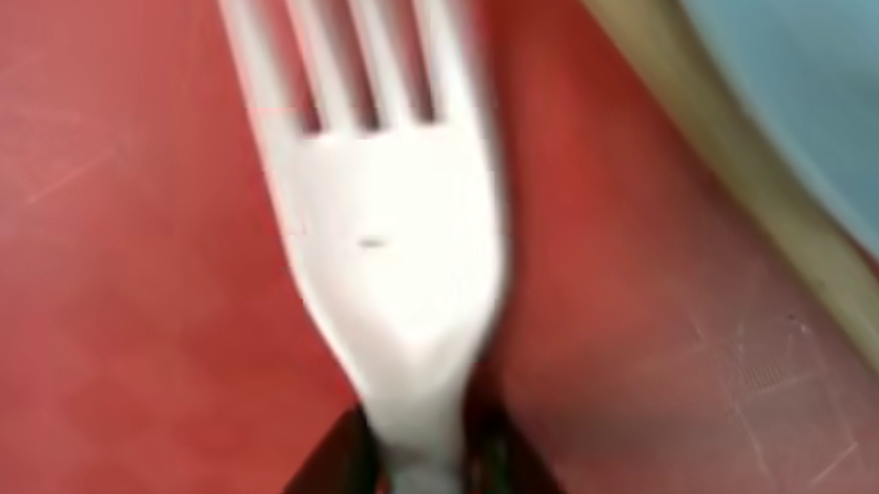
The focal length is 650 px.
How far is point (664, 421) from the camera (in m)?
0.10
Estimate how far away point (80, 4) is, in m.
0.07
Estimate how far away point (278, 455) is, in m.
0.10
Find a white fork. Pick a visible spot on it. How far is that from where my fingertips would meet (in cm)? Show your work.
Where the fingertips would meet: pixel (425, 442), depth ≈ 9.5 cm
White fork: pixel (387, 204), depth ≈ 7.4 cm
Forward = object depth - fingertip depth = 7.4 - 9.5 = -2.1 cm
Right of the fingertips ≈ -0.4 cm
Down from the fingertips ≈ -3.5 cm
Distance = √(forward² + right² + down²) = √((-2.1)² + (-0.4)² + (-3.5)²) = 4.1 cm
